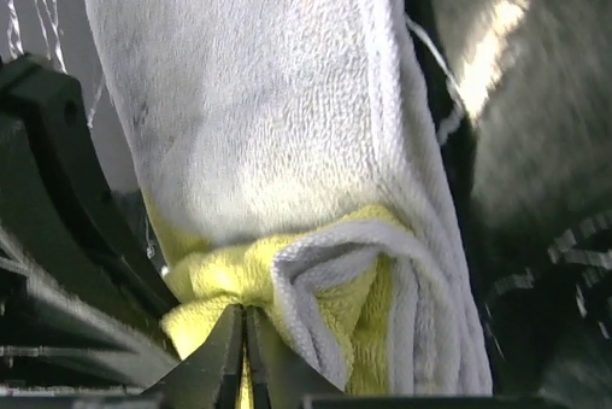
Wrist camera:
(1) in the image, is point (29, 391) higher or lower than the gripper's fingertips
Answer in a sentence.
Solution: In the image, point (29, 391) appears lower than the gripper's fingertips.
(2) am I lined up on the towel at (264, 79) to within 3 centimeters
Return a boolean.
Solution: False
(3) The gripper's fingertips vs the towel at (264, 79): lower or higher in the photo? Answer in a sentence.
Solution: The gripper's fingertips are lower in the photo.
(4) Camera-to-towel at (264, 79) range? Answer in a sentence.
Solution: The camera sees the towel at (264, 79) at a depth of 14.0 centimeters.
